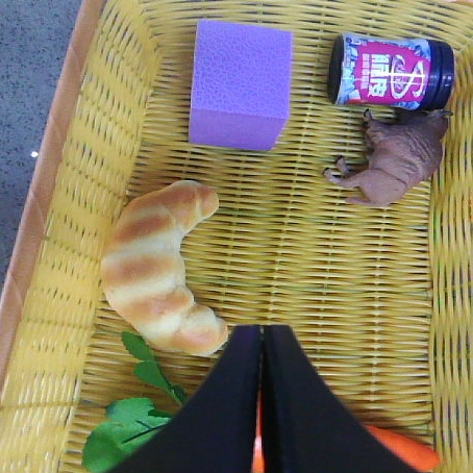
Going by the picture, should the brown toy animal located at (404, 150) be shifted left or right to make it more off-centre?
right
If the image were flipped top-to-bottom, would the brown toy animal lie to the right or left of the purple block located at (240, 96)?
right
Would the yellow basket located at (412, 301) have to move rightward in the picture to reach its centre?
no
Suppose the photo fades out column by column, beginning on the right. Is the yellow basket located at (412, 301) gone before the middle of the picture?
yes
